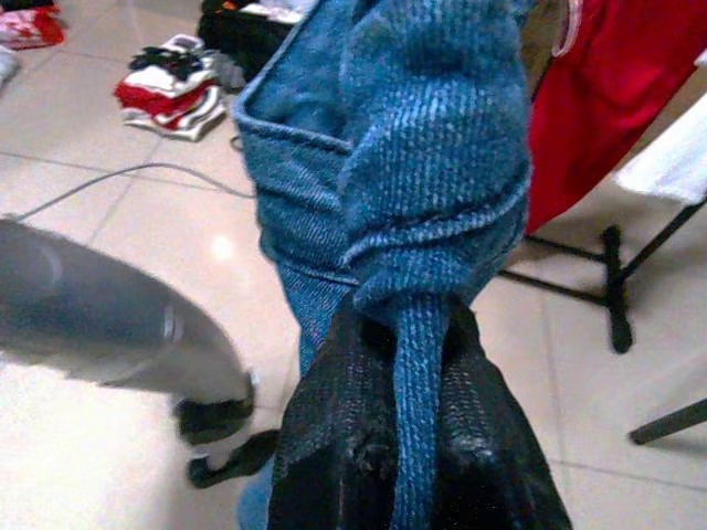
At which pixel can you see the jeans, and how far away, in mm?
(425, 166), 65 mm

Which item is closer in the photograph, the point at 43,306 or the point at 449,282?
the point at 449,282

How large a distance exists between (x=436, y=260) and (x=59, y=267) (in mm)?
304

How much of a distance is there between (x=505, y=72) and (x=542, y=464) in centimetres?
5.6

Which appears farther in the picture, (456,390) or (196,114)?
(196,114)

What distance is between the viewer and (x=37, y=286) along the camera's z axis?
273 mm

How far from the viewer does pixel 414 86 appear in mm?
67

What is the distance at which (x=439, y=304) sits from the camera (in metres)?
0.07

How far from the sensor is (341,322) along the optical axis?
70 millimetres

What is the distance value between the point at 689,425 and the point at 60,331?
93.0 cm

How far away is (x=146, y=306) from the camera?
0.36 m

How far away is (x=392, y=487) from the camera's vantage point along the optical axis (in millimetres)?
56

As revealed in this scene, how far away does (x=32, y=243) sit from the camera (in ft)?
0.93

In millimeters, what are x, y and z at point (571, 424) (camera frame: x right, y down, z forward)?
(431, 325, 881)

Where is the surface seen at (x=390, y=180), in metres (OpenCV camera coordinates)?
(0.006, -0.012, 0.067)

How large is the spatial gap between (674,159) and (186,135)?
3.679ft

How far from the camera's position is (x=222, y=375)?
48.4 centimetres

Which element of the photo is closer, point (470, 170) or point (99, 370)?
point (470, 170)
